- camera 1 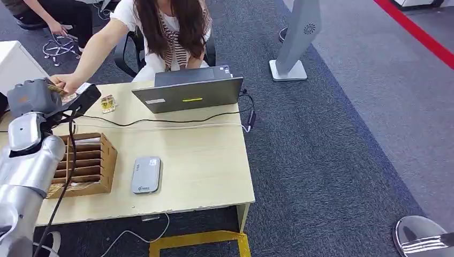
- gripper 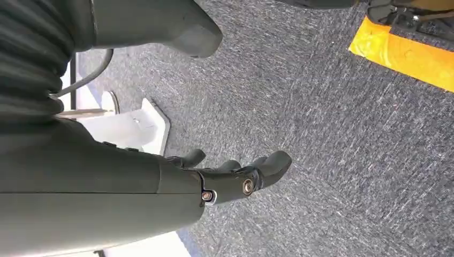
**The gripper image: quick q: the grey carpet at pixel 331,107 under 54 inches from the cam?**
yep

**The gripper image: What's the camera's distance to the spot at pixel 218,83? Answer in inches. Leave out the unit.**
35.3

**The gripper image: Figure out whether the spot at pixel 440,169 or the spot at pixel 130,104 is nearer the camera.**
spot at pixel 440,169

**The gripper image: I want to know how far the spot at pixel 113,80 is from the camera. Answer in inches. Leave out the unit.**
68.0

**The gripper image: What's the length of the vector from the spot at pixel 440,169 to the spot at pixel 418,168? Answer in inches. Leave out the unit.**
1.4

